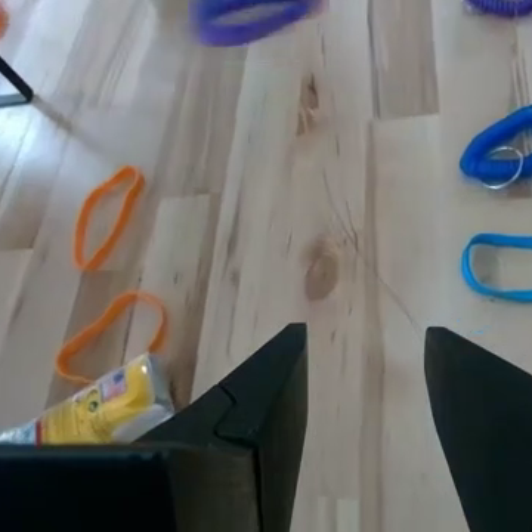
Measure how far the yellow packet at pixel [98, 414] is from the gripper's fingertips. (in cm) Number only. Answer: 17.3
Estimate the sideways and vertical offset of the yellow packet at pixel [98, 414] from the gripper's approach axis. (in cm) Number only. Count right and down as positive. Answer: [-11.7, 8.7]
